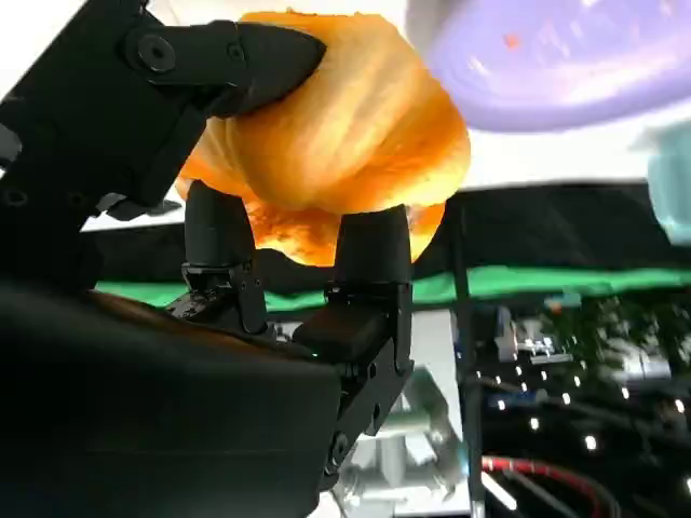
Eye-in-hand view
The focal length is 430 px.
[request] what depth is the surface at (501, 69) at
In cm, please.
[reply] 23.7 cm
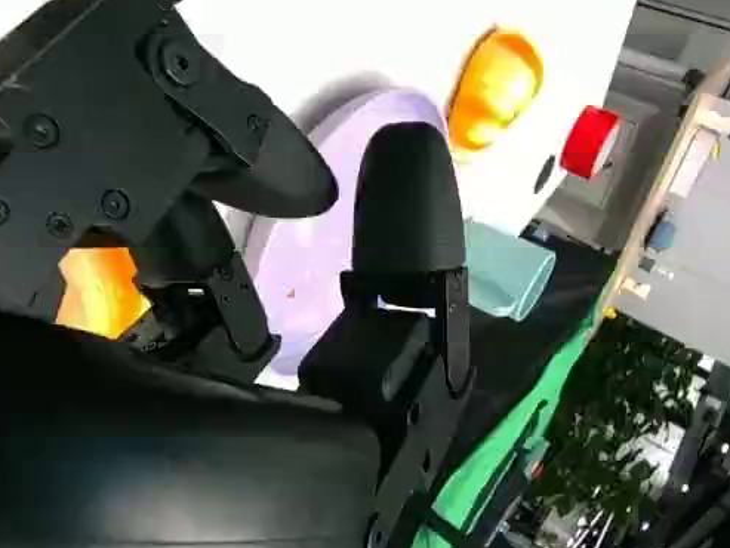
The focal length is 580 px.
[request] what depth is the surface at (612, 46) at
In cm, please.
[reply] 77.6 cm
